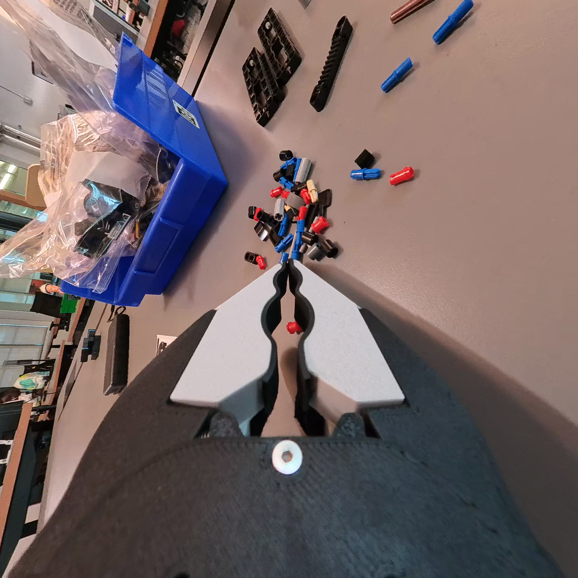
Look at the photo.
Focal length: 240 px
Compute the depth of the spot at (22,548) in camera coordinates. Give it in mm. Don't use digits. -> one thousand four hundred fifty-eight millimetres
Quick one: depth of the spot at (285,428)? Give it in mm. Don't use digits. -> one hundred forty-two millimetres
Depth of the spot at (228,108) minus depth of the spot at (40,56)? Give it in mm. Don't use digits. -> one hundred thirty-seven millimetres
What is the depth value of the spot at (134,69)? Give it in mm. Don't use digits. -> two hundred fifty-one millimetres
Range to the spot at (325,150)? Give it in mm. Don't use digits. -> one hundred sixty millimetres
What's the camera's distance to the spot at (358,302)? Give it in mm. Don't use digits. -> one hundred twenty-three millimetres
